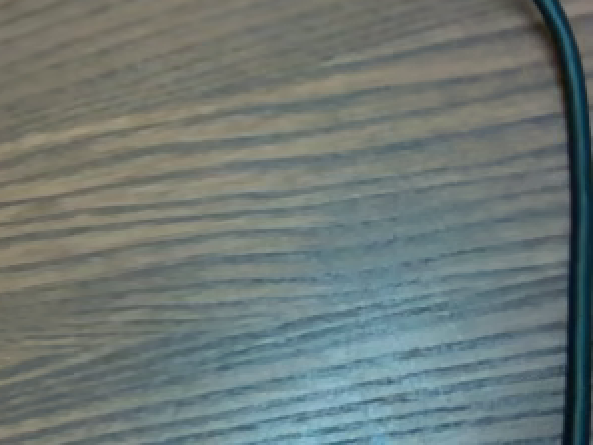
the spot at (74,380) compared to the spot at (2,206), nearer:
the spot at (74,380)
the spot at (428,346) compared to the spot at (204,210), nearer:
the spot at (428,346)
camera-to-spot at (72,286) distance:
17.2 centimetres
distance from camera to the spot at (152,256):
17.3 centimetres
